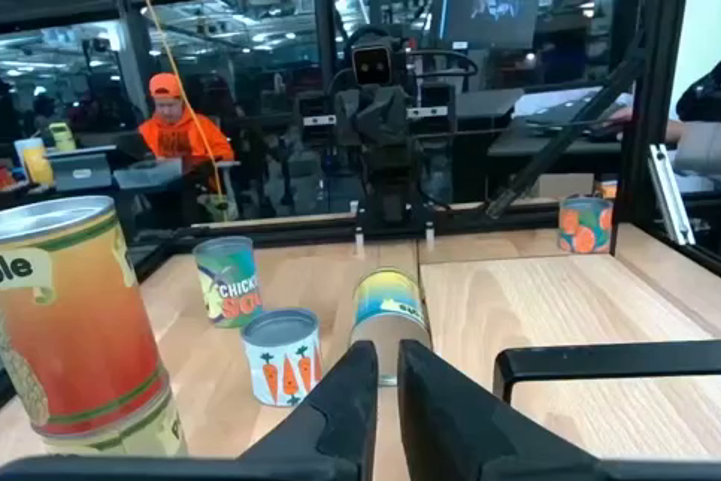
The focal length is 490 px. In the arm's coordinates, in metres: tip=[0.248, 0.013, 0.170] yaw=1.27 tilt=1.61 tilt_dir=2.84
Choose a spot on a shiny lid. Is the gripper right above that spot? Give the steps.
Shiny lid: at (30, 221)
Going straight down, the gripper lands: below the image
Offset right in the image: about -0.145 m
Offset up in the image: about 0.109 m
Image right, in the arm's axes = (cos(yaw), sin(yaw)) = (cos(1.27), sin(1.27)) = (0.296, 0.955)
Image up, in the arm's axes = (-sin(yaw), cos(yaw)) = (-0.955, 0.296)
Move = offset right * image right + offset up * image up = -0.145 * (0.296, 0.955) + 0.109 * (-0.955, 0.296) = (-0.147, -0.106) m
Target = tip + move = (0.248, 0.013) + (-0.147, -0.106) = (0.101, -0.093) m
Length of the move = sqrt((-0.147)^2 + (-0.106)^2) = 0.181 m
Lined up (within 0.02 m)? 0.181 >= 0.02, so no
